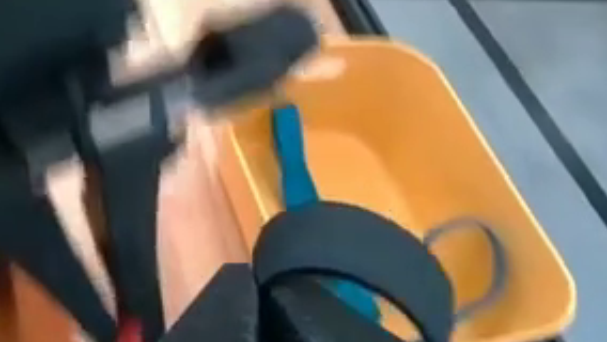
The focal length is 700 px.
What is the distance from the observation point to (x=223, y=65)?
0.21m

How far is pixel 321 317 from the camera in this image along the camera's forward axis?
0.09 meters

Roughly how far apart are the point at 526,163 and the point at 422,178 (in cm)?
154.2

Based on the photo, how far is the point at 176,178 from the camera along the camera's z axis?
0.43 meters

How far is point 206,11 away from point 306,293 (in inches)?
18.89

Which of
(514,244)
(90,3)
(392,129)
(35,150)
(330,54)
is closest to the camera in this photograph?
(90,3)

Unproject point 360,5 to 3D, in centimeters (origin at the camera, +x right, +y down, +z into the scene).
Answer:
(4.4, -13.7, 59.3)

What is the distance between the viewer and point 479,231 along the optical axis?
0.42m

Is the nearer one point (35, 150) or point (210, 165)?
point (35, 150)

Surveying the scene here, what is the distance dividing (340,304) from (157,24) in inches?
18.14

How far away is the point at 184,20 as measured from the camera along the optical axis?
0.53m

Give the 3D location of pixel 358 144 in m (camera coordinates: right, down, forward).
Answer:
(0.035, -0.018, 0.496)

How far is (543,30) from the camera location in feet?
7.80

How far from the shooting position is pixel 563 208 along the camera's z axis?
73.34 inches

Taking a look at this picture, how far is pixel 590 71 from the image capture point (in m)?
2.31

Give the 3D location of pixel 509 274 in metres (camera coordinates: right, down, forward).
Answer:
(0.110, 0.057, 0.405)

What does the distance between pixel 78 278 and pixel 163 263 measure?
20.3 centimetres

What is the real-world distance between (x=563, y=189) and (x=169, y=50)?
1600 millimetres

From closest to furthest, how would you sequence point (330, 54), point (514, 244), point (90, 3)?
1. point (90, 3)
2. point (514, 244)
3. point (330, 54)

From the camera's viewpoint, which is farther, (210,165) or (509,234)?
(210,165)

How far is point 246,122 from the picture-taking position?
17.67 inches

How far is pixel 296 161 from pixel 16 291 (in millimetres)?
189

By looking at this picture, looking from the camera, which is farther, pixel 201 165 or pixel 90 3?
pixel 201 165
